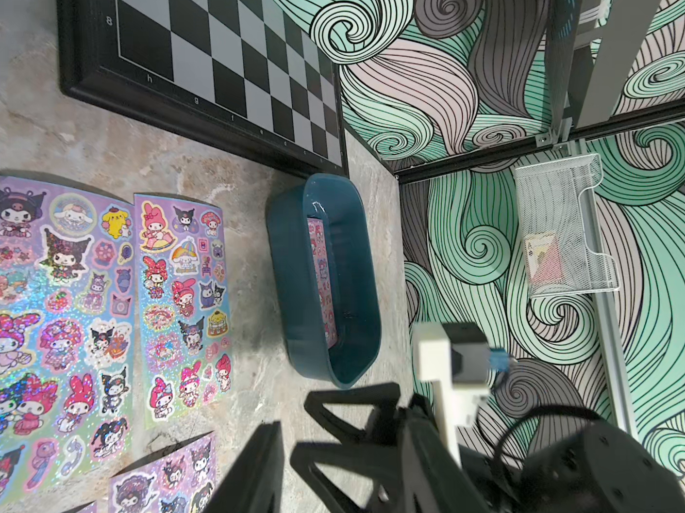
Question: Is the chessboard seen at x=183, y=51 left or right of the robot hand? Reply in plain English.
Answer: Pretty sure it's left.

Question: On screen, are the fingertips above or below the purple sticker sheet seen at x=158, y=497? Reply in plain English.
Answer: The fingertips appear above the purple sticker sheet seen at x=158, y=497 in the photo.

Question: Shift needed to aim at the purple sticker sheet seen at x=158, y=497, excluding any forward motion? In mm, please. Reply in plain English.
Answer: I'd say 141 millimeters to the left and 180 millimeters down.

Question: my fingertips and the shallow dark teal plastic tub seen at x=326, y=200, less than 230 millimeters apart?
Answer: No

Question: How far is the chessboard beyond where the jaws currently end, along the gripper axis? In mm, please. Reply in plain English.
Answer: 248 millimeters more.

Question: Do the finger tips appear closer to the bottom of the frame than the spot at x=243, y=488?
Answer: No.

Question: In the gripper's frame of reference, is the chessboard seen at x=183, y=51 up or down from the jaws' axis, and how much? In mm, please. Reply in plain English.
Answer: In the gripper's frame, the vertical correction needed to align with the chessboard seen at x=183, y=51 is 103 millimeters up.

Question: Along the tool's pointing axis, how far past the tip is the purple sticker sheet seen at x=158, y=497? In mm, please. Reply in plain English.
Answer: About 79 millimeters along the axis.

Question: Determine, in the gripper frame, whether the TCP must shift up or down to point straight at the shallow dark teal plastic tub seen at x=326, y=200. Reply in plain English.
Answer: To aim directly at the shallow dark teal plastic tub seen at x=326, y=200, the end effector must shift, in its own frame, down.

